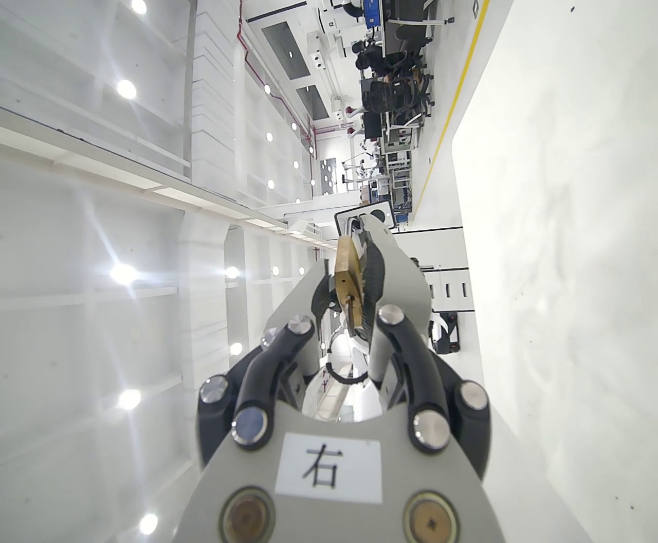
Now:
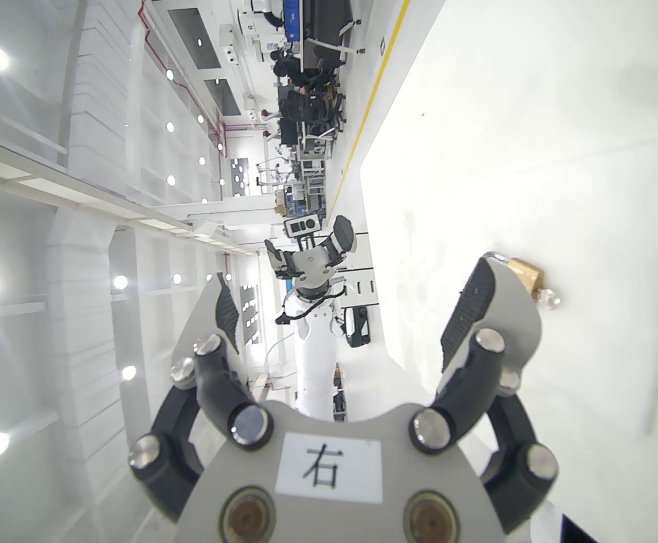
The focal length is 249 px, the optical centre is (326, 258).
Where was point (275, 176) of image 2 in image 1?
[360, 172]
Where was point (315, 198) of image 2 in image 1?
[401, 191]
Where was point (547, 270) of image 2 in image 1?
out of view
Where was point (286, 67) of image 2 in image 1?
[369, 58]
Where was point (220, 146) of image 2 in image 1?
[311, 149]
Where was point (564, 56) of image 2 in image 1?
out of view
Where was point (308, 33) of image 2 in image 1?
[389, 14]
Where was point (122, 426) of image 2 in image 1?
hidden
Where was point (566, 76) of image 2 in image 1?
out of view
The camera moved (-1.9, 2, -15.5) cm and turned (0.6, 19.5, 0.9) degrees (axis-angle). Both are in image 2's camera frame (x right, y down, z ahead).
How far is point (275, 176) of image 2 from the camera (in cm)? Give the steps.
Same point in image 1: (360, 172)
Lens distortion: small
Without the rotation = (360, 172) rotated by (-0.6, -19.5, -0.9) degrees = (273, 174)
Parallax in x = 273 - 275 = -2 px, too small to triangulate
Depth by eye ~ 550.4 cm
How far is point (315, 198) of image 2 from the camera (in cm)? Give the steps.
Same point in image 1: (401, 191)
Lens distortion: small
Without the rotation = (401, 191) rotated by (-0.6, -19.5, -0.9) degrees = (313, 196)
Parallax in x = 313 - 315 = -2 px, too small to triangulate
Depth by eye ~ 557.3 cm
